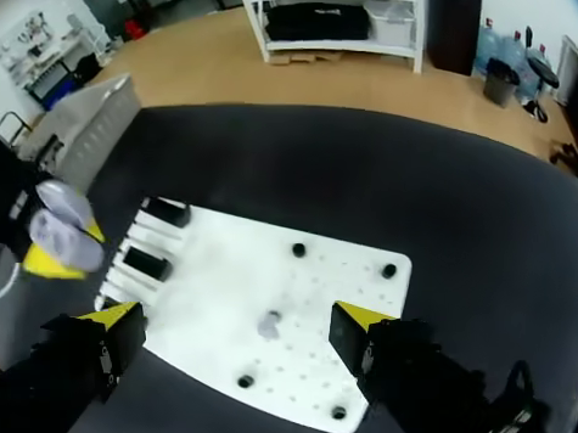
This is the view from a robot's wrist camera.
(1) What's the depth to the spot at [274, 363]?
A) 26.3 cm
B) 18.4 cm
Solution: B
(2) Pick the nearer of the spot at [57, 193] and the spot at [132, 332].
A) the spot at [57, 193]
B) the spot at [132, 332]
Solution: B
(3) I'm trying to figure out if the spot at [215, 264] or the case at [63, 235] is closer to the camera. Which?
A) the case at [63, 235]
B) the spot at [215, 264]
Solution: A
